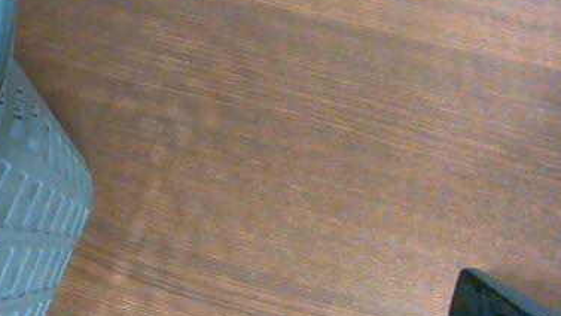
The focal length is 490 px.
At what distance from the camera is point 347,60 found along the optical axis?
17.65 inches

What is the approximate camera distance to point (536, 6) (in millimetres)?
473

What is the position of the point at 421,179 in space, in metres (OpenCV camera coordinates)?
(0.117, 0.017, 0.426)

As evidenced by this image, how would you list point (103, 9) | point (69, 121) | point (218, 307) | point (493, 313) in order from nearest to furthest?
1. point (493, 313)
2. point (218, 307)
3. point (69, 121)
4. point (103, 9)

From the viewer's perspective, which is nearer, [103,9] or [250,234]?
[250,234]

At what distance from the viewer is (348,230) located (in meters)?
0.411

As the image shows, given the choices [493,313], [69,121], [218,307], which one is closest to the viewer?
[493,313]

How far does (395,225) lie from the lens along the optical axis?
0.415 meters

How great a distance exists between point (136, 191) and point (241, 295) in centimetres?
12.3

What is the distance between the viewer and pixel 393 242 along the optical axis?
0.411 m

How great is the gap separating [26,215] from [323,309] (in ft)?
0.798

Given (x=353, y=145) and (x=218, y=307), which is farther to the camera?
(x=353, y=145)

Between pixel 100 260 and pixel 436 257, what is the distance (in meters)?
0.273

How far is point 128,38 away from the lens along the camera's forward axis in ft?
1.442

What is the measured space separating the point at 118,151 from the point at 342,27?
23.6 cm

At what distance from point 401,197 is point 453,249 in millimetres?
56

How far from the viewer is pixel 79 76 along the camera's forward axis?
426mm

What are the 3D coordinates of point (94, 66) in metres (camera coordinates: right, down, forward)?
(-0.174, -0.085, 0.430)

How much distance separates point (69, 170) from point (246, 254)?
162mm

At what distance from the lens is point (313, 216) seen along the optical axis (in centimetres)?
41.1

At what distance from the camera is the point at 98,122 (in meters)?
0.417

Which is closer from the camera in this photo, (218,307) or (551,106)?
(218,307)

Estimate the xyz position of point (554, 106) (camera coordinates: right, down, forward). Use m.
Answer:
(0.236, -0.046, 0.450)
